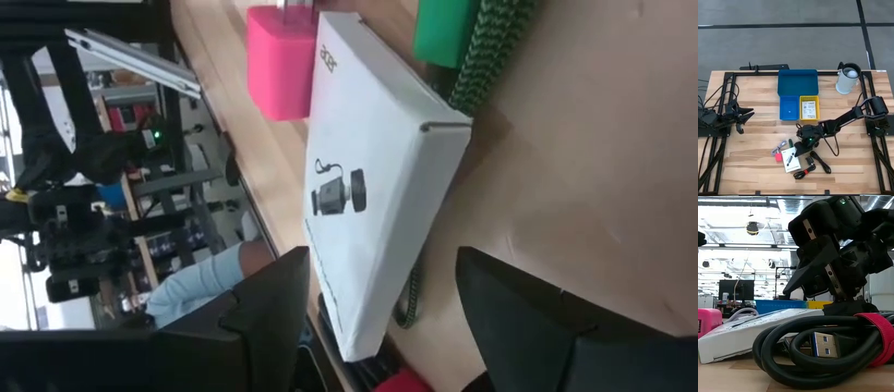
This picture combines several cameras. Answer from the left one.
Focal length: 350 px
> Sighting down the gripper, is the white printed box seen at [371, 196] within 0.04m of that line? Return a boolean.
True
